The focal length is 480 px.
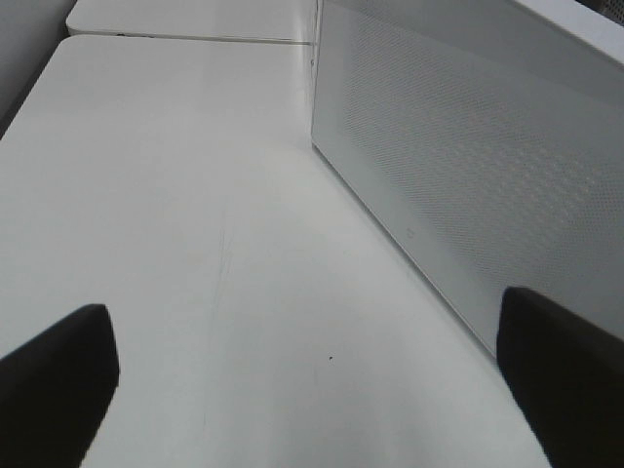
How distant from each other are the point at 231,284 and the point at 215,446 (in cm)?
12.3

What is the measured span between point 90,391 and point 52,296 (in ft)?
1.018

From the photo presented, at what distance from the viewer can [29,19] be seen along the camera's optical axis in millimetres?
628

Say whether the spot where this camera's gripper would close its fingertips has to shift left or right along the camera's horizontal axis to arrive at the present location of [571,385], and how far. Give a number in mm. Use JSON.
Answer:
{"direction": "right", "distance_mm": 50}

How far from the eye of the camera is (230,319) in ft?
1.216

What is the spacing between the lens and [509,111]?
10.33 inches

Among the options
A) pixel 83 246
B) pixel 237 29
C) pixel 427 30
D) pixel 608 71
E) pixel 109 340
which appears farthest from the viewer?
pixel 237 29

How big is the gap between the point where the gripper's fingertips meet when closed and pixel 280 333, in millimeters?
251

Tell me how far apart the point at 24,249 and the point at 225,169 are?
0.188 meters

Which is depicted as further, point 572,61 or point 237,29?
point 237,29

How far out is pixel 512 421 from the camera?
0.326 m

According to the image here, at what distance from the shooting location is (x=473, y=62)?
0.894 ft

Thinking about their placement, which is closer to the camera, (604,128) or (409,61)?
(604,128)

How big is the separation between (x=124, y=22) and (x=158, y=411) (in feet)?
1.834

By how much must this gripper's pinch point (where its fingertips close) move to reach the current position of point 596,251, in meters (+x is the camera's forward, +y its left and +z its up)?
(0.124, -0.144, 0.012)

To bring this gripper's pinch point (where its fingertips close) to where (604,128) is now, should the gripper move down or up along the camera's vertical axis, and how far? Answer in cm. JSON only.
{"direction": "up", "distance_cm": 7.0}

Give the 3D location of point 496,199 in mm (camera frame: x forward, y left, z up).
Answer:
(295, -114, 8)

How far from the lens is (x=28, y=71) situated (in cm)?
62.2

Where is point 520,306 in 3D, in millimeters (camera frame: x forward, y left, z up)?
(111, -48, -21)

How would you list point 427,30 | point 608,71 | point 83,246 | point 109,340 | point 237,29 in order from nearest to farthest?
point 109,340 → point 608,71 → point 427,30 → point 83,246 → point 237,29

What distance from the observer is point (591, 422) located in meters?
0.088

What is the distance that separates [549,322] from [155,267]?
13.78 inches

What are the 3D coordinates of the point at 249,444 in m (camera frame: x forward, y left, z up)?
(0.311, 0.039, -0.148)

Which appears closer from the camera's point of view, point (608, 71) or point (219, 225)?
point (608, 71)

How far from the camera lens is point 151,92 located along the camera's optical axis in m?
0.569

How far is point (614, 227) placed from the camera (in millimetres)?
231

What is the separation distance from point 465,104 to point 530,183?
61 mm
